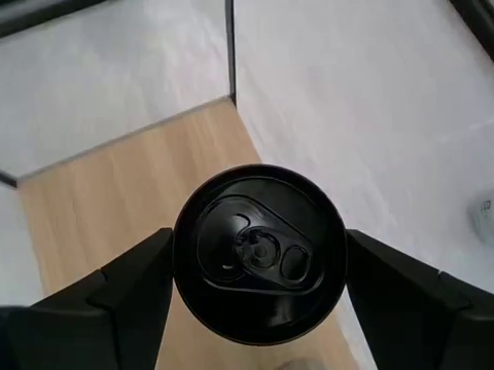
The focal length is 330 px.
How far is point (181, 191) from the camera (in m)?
0.263
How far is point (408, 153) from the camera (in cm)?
31.3
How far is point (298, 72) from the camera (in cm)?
34.3
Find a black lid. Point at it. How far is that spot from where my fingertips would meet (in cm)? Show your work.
Where the fingertips would meet: pixel (257, 243), depth: about 10.9 cm
Black lid: pixel (259, 230), depth: about 9.4 cm
Forward = object depth - fingertip depth = 9.4 - 10.9 = -1.5 cm
Right of the fingertips: about -0.1 cm
Down from the fingertips: about -0.6 cm
Distance = sqrt(forward^2 + right^2 + down^2) = sqrt((-1.5)^2 + (-0.1)^2 + (-0.6)^2) = 1.6 cm
